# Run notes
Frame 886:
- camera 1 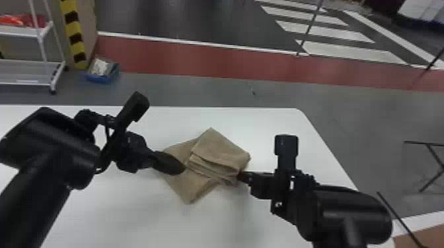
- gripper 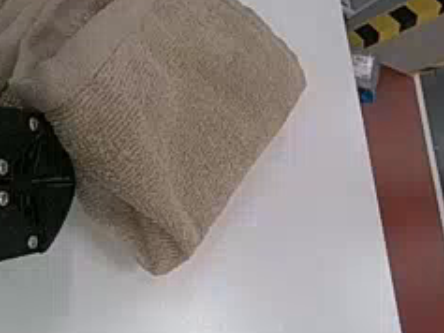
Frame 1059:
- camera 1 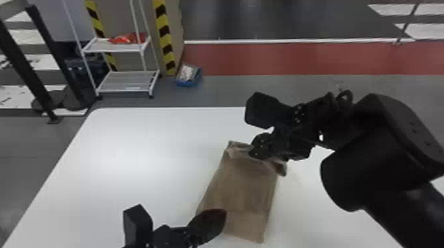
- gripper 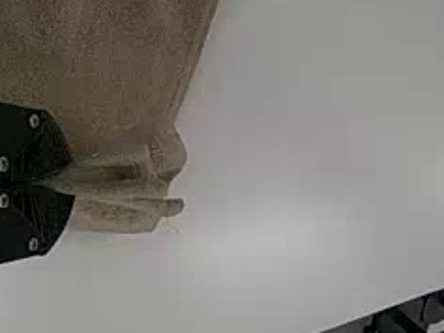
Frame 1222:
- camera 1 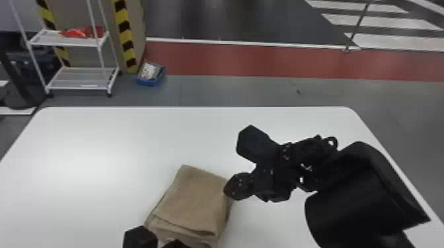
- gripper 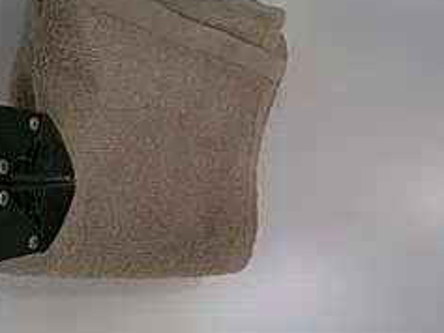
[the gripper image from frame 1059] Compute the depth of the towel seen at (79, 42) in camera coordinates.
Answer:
roughly 0.28 metres
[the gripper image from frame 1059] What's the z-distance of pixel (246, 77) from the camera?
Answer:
roughly 0.36 metres
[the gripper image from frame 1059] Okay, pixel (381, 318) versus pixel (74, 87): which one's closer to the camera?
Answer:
pixel (74, 87)
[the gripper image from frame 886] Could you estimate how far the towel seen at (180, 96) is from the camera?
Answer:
roughly 0.22 metres
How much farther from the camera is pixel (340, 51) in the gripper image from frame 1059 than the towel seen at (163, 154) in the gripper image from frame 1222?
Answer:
0.12 metres
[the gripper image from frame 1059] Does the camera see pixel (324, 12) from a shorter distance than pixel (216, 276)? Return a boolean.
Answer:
true
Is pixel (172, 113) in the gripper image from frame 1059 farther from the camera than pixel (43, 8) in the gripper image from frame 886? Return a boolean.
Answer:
true
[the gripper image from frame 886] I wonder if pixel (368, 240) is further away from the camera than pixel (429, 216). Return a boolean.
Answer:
false
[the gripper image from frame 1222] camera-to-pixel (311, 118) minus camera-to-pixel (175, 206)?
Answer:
roughly 0.10 metres
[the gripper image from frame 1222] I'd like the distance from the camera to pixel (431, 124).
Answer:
roughly 0.46 metres
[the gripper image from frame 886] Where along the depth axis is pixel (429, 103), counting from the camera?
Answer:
roughly 2.97 metres
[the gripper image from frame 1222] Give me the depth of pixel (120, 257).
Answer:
roughly 0.25 metres
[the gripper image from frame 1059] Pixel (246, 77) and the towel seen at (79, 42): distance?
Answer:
roughly 0.14 metres
